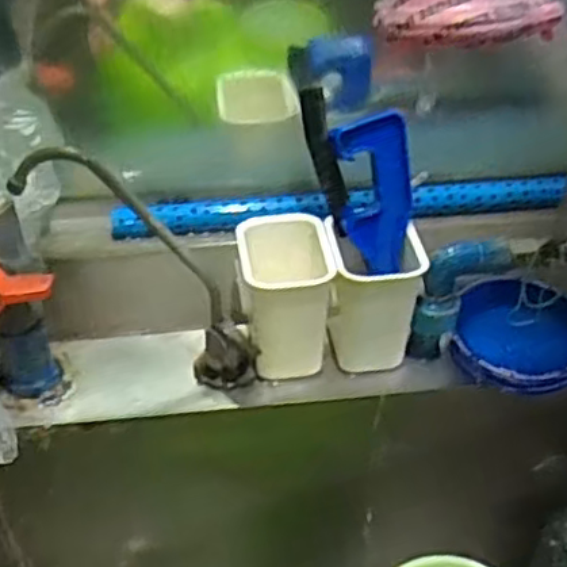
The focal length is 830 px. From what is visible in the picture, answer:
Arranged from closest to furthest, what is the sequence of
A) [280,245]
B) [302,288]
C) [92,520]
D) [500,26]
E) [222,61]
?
1. [500,26]
2. [302,288]
3. [280,245]
4. [92,520]
5. [222,61]

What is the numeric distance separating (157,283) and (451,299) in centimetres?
25.5

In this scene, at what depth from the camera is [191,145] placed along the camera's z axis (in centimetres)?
74.3

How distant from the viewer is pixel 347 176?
677mm

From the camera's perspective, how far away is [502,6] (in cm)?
31.3

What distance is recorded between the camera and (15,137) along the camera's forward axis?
0.66m

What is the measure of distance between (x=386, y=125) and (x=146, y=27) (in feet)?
1.80

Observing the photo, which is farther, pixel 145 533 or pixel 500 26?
pixel 145 533

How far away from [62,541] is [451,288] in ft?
1.82

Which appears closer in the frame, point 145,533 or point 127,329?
point 127,329

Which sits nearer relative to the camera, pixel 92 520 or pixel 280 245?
pixel 280 245

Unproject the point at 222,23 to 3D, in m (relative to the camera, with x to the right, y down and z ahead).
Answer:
(-0.079, -0.332, 1.104)

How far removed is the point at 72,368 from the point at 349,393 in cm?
23.9

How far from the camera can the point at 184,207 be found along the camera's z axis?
732mm

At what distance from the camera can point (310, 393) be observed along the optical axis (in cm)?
69.6

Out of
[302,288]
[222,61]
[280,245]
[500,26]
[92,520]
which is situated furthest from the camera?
[222,61]

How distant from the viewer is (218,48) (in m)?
1.10

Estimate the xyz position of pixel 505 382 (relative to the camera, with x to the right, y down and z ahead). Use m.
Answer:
(0.183, 0.082, 0.686)

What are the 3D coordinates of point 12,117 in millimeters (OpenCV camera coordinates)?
(-212, -129, 661)

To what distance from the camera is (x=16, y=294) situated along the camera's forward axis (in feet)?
1.96

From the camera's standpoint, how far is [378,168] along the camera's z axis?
670mm

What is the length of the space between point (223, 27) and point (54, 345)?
1.807 feet

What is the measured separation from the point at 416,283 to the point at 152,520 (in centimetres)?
48.3
